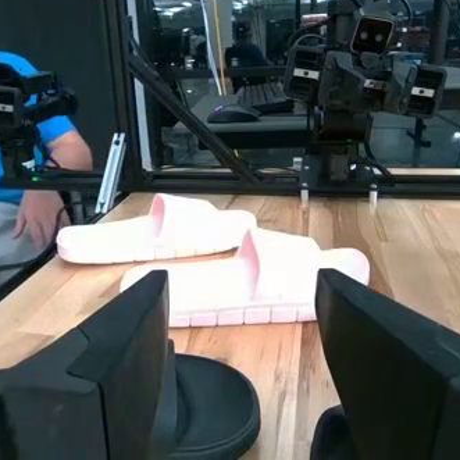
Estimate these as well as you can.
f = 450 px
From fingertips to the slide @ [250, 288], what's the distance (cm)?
32
